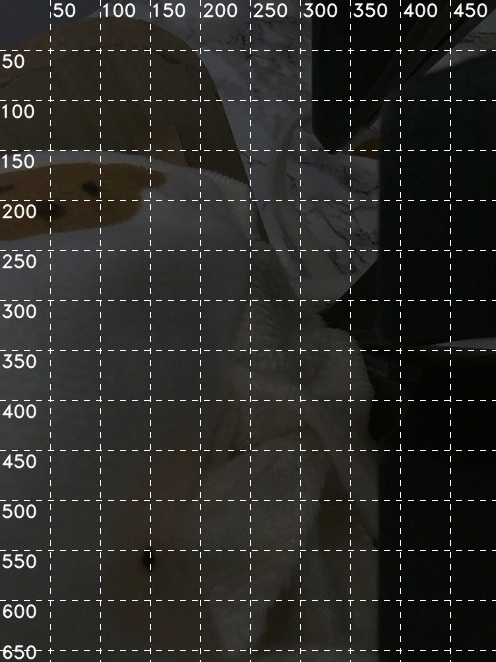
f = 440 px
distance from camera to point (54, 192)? 70 mm
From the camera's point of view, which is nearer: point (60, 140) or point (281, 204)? Point (60, 140)
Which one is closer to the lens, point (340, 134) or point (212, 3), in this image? Point (340, 134)
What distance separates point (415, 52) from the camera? 118 mm
